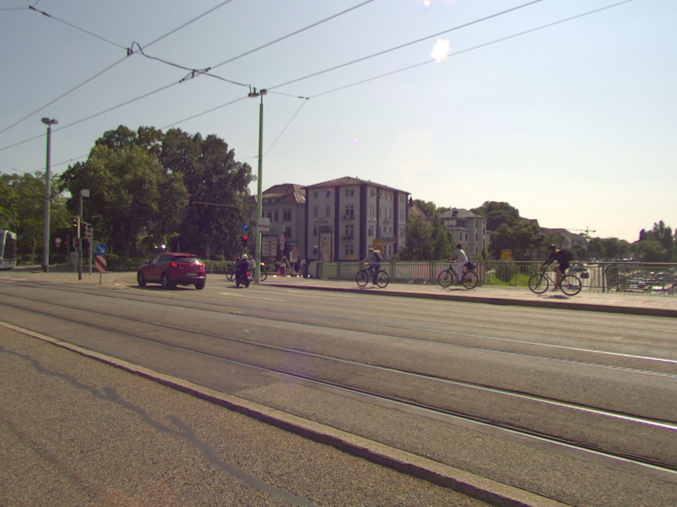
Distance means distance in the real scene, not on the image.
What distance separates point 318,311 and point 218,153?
68343mm

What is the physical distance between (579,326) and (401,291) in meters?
8.46

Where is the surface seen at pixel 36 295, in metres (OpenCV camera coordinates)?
(-10.01, 1.35, 15.78)

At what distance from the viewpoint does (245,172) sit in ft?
246

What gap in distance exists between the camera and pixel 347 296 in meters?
18.3

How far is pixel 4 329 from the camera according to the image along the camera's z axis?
8.75 metres

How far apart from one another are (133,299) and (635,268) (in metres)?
17.3

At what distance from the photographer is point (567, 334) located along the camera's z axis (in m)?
8.78

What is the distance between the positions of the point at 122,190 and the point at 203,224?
93.2 feet

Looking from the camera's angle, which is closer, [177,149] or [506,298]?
[506,298]

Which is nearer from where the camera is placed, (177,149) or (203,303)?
(203,303)

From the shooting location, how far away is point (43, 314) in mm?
10849

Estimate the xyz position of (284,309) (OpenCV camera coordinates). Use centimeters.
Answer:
(-137, 134, 1235)

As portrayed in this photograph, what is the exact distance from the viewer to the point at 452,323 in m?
10.00

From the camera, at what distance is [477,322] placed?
11237 mm

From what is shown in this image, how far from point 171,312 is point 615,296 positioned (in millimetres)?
13815

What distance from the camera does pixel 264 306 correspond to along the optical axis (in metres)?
12.9

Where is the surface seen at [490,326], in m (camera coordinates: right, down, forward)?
(3.12, 1.46, 10.69)

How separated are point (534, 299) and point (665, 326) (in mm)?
4762

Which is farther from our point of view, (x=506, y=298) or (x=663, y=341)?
(x=506, y=298)

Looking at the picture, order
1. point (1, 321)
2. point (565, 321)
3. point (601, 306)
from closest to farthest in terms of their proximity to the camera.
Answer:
point (1, 321), point (565, 321), point (601, 306)

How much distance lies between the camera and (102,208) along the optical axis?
51.8 m

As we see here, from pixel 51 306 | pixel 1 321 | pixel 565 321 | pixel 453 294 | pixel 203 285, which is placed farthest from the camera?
pixel 203 285
